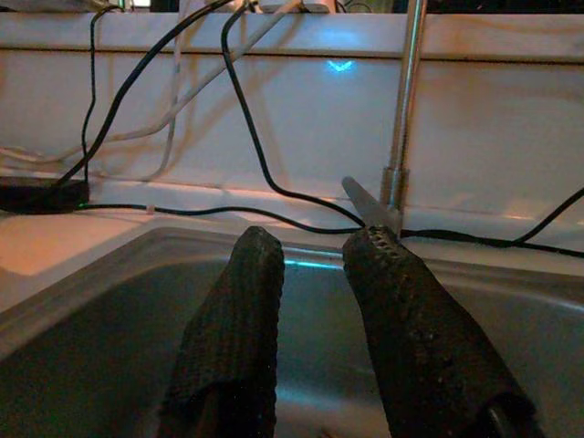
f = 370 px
<question>the depth at pixel (276, 172) (inches)? No need to be exact. Tell me briefly.</question>
<answer>Depth: 17 inches.</answer>
<question>What's the length of the vector from pixel (572, 425) to the faucet at (401, 119) (inches)? No need to be exact. Tell me briefly.</question>
<answer>roughly 12 inches</answer>
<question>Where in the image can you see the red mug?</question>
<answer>I can't find the red mug in this picture.</answer>
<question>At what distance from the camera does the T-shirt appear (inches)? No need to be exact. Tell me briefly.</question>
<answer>I can't tell, because I don't see any T-shirt.</answer>
